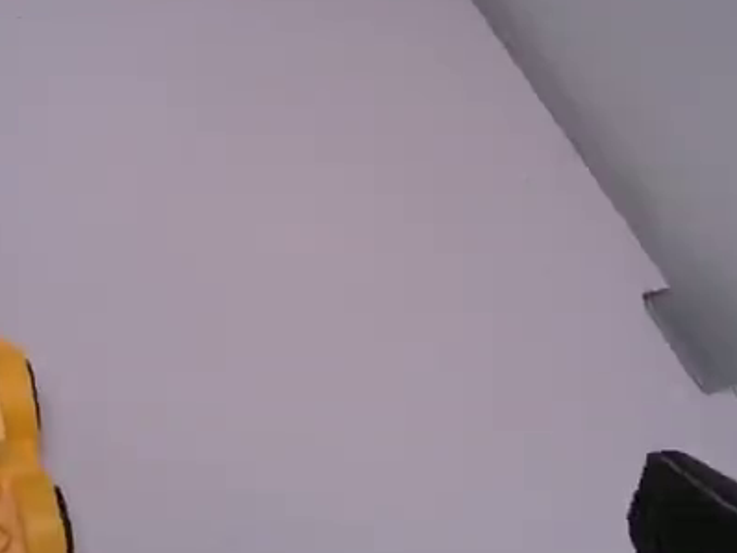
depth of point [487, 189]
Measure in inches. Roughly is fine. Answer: around 18 in
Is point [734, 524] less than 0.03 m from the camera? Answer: no
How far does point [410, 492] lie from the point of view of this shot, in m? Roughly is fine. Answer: around 0.32 m
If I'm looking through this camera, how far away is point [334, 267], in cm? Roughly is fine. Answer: around 37 cm
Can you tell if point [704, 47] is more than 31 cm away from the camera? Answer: yes
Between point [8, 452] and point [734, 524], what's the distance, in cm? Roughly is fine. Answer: around 22 cm
